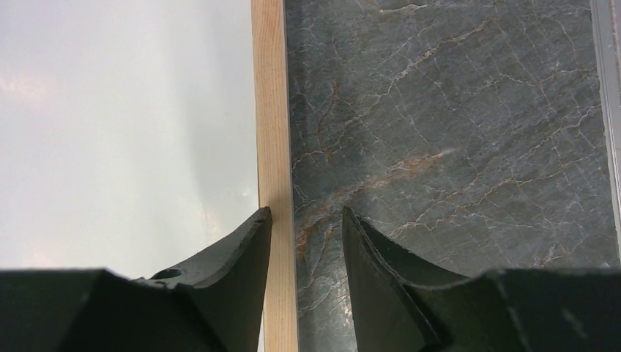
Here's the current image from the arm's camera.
<question>what depth is the point at (109, 75) at
(a) 24.6 centimeters
(b) 16.9 centimeters
(c) 35.8 centimeters</question>
<answer>(b) 16.9 centimeters</answer>
<question>Checking: how far is the point at (546, 220) from my camera right now?
(a) 10.0 centimeters
(b) 17.7 centimeters</question>
<answer>(b) 17.7 centimeters</answer>
<question>Give the depth of the point at (261, 120) relative to the camera.
(a) 23.8 centimeters
(b) 16.2 centimeters
(c) 35.0 centimeters</question>
<answer>(b) 16.2 centimeters</answer>
<question>Determine the distance from the point at (546, 220) to the point at (471, 37).
(a) 7.8 centimeters
(b) 11.0 centimeters
(c) 5.5 centimeters
(d) 15.6 centimeters</question>
<answer>(b) 11.0 centimeters</answer>
<question>Depth to the point at (471, 37), please.
(a) 11.7 centimeters
(b) 35.1 centimeters
(c) 24.4 centimeters
(d) 16.9 centimeters</question>
<answer>(d) 16.9 centimeters</answer>
<question>What's the 3D distance the point at (109, 75) to the point at (261, 120)?
(a) 8.7 centimeters
(b) 4.9 centimeters</question>
<answer>(a) 8.7 centimeters</answer>
<question>What distance separates the point at (605, 23) from the camera?
(a) 33.6 centimeters
(b) 17.0 centimeters</question>
<answer>(b) 17.0 centimeters</answer>
